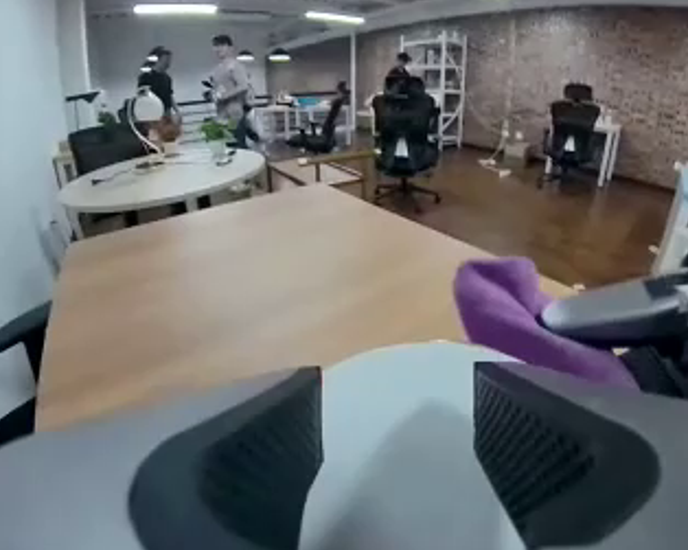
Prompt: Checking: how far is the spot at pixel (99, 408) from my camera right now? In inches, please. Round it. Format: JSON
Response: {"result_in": 14}

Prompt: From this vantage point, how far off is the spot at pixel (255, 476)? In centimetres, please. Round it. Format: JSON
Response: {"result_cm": 8}

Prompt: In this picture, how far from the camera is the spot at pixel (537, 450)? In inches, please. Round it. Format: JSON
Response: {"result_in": 3}

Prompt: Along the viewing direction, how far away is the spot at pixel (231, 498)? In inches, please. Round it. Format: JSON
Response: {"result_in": 3}

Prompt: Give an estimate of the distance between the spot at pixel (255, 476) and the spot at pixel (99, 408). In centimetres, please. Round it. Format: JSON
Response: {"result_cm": 42}

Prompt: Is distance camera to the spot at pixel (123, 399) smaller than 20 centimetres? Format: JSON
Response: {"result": false}

